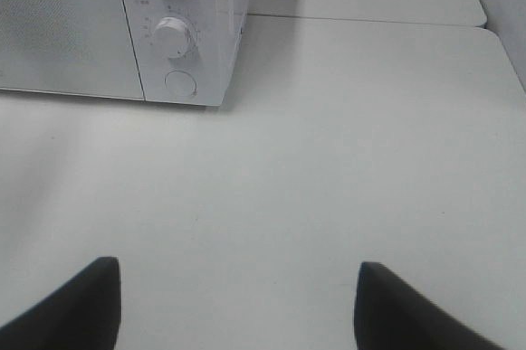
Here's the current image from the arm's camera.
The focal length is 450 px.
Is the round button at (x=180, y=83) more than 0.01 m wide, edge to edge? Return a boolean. True
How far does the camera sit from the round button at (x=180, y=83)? 0.49 m.
